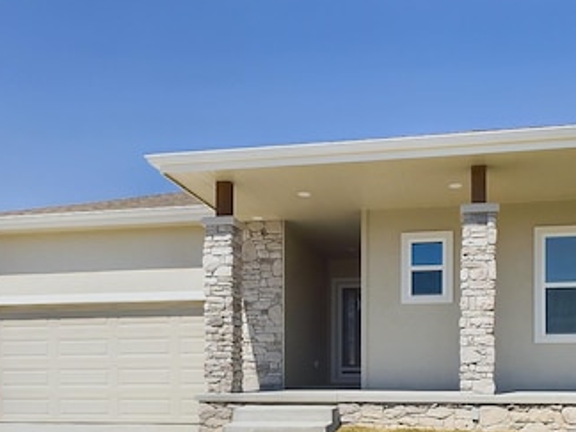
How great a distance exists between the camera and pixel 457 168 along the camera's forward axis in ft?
25.5

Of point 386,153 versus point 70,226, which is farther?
point 70,226

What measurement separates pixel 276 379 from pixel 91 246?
174 inches

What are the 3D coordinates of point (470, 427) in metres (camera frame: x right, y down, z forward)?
(2.43, 2.83, 7.21)

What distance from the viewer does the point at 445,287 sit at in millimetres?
9227

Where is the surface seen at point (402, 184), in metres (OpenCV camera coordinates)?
(1.72, -0.46, 8.45)

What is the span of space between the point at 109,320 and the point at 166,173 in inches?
162

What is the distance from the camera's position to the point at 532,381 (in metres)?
8.53

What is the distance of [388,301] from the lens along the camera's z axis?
31.0 ft

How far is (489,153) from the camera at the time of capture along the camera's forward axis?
715 centimetres

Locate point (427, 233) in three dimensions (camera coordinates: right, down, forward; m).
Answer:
(2.37, 0.31, 9.50)

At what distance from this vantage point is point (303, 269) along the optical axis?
11780mm

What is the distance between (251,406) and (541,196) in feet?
18.0

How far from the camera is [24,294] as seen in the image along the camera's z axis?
11.8m

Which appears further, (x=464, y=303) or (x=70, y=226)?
(x=70, y=226)

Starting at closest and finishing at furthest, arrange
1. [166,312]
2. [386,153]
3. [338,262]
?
1. [386,153]
2. [166,312]
3. [338,262]

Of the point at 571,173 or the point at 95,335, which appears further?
the point at 95,335

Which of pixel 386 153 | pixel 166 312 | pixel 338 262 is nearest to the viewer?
pixel 386 153

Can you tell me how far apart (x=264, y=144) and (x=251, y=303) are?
11.9ft

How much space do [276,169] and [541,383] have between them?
5.28 metres

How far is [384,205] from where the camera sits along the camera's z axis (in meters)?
9.58

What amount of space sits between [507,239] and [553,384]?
243cm

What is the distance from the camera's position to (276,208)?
10.1 metres
